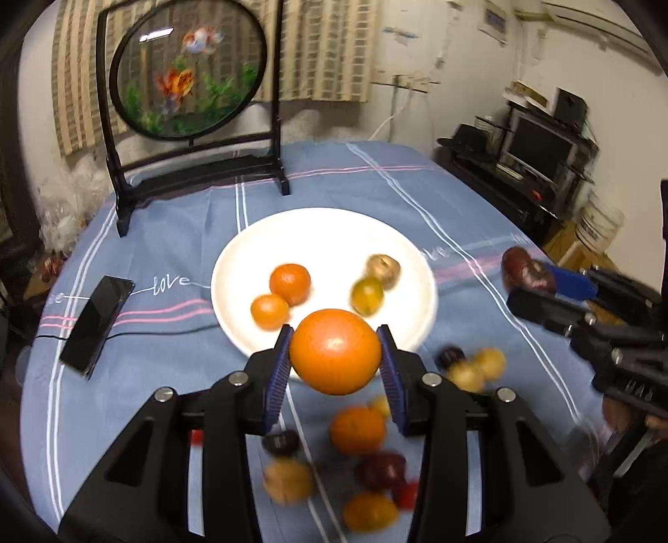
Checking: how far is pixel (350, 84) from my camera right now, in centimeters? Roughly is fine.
Looks like 88 cm.
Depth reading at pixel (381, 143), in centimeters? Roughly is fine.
71 cm from the camera.
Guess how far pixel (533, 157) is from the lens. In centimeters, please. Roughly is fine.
Around 104 cm.
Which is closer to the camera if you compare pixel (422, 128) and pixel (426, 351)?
Pretty sure it's pixel (426, 351).
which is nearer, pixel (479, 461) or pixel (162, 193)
Pixel (479, 461) is in front.
